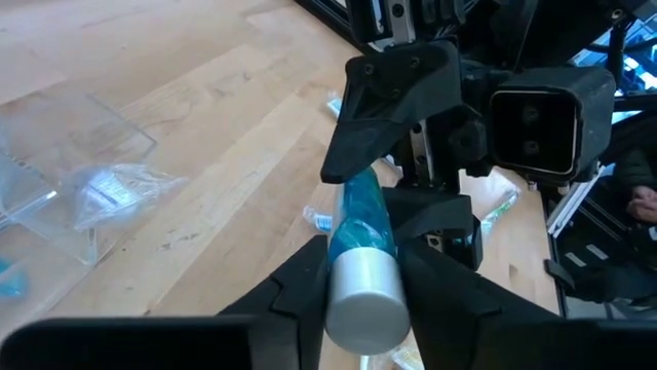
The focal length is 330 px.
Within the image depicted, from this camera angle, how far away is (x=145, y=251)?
24.3 centimetres

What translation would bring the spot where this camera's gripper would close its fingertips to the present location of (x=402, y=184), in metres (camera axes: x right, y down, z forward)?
(0.036, -0.022, 0.104)

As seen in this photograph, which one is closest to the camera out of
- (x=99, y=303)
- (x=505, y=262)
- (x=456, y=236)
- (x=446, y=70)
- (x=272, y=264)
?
(x=446, y=70)

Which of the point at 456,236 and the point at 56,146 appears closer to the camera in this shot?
the point at 456,236

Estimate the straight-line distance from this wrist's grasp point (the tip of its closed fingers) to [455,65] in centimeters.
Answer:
9.3

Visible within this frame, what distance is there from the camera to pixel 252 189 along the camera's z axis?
0.318 m

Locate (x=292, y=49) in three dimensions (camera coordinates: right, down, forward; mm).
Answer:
(-58, -205, 493)

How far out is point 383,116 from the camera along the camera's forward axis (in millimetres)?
145

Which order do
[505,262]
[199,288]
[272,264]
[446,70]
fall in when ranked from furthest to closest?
[505,262], [272,264], [199,288], [446,70]

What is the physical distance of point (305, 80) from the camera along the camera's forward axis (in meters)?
0.464

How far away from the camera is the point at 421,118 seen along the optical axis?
154 mm

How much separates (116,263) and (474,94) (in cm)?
25.3

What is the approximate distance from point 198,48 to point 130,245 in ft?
0.845

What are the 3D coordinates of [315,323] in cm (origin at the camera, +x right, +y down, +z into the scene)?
(-0.4, 3.1, 7.6)

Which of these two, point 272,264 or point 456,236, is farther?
point 272,264

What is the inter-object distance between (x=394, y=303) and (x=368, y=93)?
117 millimetres

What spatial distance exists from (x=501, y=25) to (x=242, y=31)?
0.359 m

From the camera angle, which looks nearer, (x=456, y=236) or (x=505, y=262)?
(x=456, y=236)

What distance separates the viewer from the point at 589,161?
0.162 metres

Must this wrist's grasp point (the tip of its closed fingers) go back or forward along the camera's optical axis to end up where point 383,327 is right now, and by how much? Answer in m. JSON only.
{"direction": "back", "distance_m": 0.028}

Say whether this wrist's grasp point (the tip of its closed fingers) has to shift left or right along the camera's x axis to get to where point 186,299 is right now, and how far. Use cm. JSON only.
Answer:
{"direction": "left", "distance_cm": 11.4}

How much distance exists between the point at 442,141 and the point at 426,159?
0.014 m

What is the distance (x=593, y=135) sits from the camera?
15.6 centimetres

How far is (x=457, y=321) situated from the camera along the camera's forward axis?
0.066m

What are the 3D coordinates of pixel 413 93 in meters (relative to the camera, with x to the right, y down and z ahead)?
(0.036, -0.042, 0.148)

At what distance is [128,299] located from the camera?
0.221 metres

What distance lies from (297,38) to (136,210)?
37.4cm
